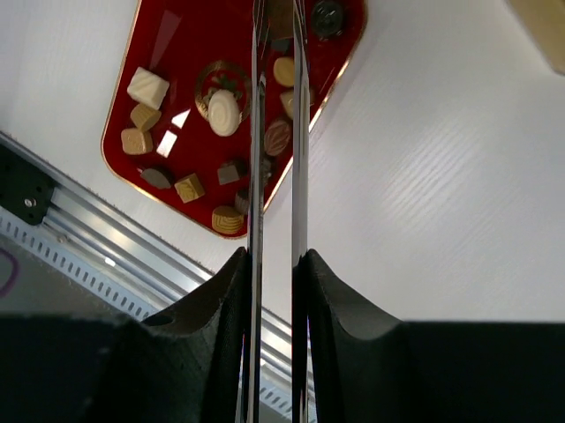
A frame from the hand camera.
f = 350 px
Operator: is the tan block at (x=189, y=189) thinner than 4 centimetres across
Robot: yes
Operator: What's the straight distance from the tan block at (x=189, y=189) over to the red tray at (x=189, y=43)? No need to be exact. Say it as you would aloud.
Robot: thirteen centimetres
